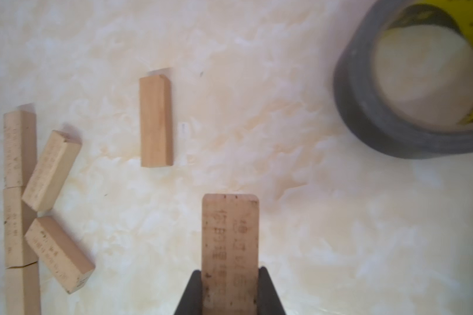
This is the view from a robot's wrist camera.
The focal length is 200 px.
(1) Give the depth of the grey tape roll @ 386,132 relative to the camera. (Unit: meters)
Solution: roughly 0.118 m
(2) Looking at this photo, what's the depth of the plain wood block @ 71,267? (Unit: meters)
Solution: roughly 0.185 m
